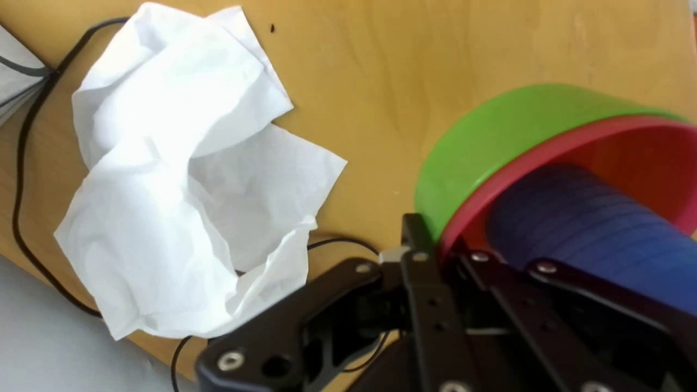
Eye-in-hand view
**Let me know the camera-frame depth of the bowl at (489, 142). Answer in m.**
Roughly 0.134 m.

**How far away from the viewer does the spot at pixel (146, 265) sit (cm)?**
It's about 22.6 cm away.

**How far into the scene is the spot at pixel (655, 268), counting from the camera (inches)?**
Roughly 4.7 in from the viewpoint.

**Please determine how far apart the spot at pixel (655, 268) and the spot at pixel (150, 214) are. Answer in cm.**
Roughly 22.0 cm in a straight line.

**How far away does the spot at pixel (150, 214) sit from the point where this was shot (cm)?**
21.5 cm, roughly.

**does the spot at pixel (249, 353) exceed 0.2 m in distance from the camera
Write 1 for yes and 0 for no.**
0

